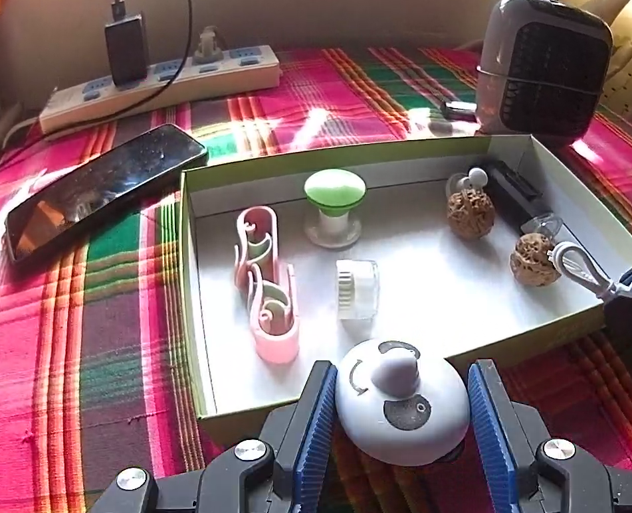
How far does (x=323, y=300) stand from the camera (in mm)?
203

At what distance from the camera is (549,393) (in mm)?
163

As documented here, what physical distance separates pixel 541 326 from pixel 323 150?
0.15 m

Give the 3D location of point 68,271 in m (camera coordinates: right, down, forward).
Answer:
(-0.155, 0.008, 0.220)

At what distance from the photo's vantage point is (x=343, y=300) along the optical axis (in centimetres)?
17.7

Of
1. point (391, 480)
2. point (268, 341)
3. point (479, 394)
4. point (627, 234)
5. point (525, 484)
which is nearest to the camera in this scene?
point (525, 484)

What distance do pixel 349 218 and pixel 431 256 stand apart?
0.175ft

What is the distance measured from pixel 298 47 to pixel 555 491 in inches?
22.14

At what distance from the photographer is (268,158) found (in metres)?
0.23

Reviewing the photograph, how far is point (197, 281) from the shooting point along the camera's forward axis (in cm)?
20.6

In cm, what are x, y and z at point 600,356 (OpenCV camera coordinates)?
(14.8, 5.4, 17.4)

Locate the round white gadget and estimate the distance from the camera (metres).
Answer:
(401,411), 0.100 metres

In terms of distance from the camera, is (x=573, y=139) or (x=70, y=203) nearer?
(x=70, y=203)

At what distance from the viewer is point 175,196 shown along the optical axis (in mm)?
265

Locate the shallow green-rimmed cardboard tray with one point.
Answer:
[562, 311]

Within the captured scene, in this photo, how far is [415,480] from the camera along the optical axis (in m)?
0.14

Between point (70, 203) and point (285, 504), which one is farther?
point (70, 203)

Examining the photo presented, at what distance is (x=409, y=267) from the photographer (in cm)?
21.9

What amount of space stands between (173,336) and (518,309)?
7.00 inches
